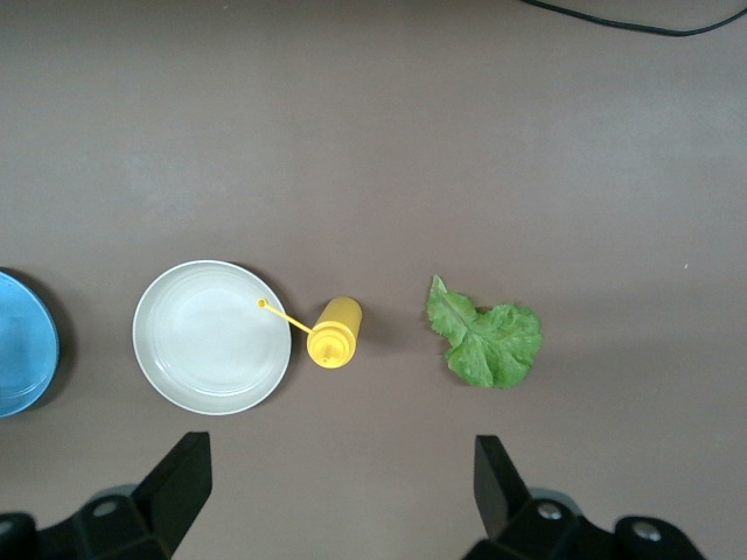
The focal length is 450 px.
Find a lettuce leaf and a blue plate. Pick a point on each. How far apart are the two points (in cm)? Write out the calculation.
Lettuce leaf: at (496, 343), depth ≈ 56.5 cm
Blue plate: at (29, 343), depth ≈ 57.3 cm
Difference in the image plane ≈ 59.5 cm
Depth difference = 57.3 - 56.5 = 0.8 cm
Distance = √(difference in the image plane² + depth difference²) = √(59.5² + 0.8²) = 59.5 cm
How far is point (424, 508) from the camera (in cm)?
61.2
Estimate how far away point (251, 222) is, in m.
0.561
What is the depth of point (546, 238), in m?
0.558
